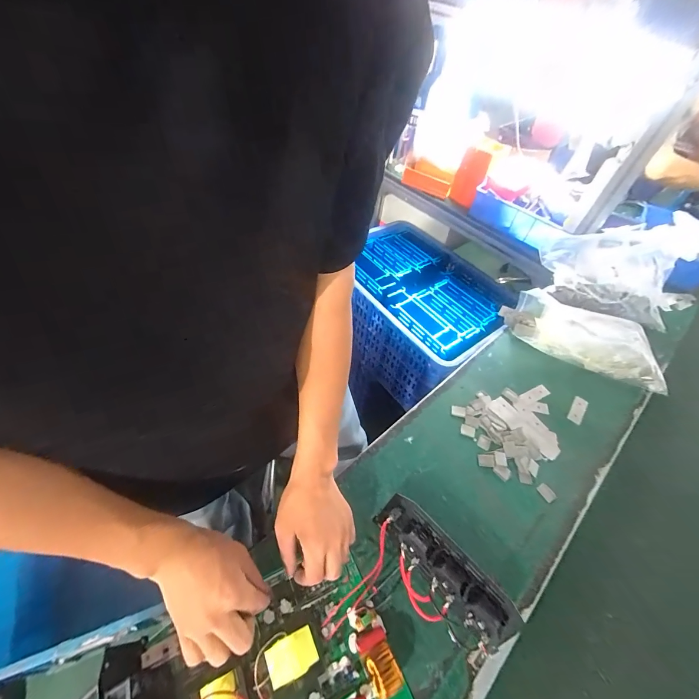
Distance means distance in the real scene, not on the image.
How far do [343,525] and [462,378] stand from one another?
36.6 cm

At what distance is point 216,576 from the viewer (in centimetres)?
32.7

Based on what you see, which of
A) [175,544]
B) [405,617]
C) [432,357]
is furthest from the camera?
[432,357]

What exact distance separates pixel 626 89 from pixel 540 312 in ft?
1.678

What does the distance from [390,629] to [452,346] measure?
63.9cm

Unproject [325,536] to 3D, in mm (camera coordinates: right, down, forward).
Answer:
(-26, 208, 370)

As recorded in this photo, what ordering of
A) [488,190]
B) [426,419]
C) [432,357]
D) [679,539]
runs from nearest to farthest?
1. [426,419]
2. [432,357]
3. [488,190]
4. [679,539]

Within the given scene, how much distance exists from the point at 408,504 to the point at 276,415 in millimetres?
213

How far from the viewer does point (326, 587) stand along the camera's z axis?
1.327 feet

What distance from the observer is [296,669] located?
1.092ft

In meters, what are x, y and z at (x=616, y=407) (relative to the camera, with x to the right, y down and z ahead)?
(0.476, 0.104, 0.596)

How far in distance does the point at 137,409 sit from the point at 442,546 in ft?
1.225

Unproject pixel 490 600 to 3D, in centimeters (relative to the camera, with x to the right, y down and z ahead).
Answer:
(15.8, 28.1, 37.4)

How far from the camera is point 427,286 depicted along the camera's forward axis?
105.3cm

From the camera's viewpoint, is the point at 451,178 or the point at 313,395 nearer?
the point at 313,395

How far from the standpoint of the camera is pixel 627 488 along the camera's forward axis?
120.2 centimetres

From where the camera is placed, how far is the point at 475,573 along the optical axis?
0.393 m

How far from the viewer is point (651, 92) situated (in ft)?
2.161

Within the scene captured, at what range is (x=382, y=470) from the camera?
0.513 meters

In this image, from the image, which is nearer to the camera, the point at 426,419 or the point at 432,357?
the point at 426,419

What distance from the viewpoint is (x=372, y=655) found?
35.7 centimetres

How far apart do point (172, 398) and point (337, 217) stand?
0.239 metres

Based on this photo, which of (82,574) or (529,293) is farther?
(82,574)
